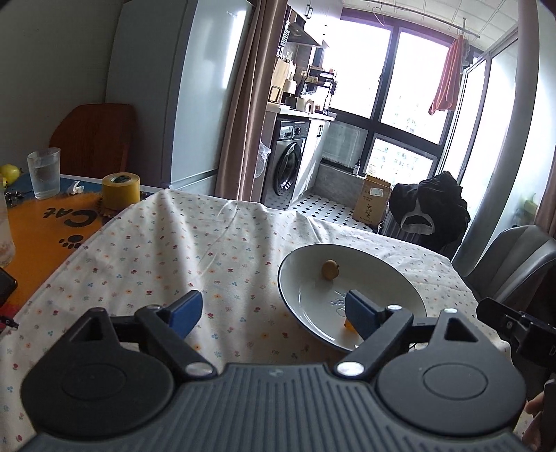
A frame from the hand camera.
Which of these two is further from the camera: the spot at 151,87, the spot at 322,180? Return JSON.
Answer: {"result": "spot at 322,180"}
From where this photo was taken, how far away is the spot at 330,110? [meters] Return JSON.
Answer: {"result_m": 2.59}
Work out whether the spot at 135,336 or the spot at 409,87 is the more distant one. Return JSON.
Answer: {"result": "spot at 409,87"}
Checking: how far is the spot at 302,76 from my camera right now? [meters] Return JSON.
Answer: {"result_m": 2.44}
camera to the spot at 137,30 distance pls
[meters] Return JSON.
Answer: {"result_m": 0.72}
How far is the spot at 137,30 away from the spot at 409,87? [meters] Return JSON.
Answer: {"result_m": 2.49}
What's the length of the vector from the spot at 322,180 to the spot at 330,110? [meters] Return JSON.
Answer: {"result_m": 0.81}
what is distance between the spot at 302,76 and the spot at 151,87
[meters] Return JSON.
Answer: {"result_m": 2.14}
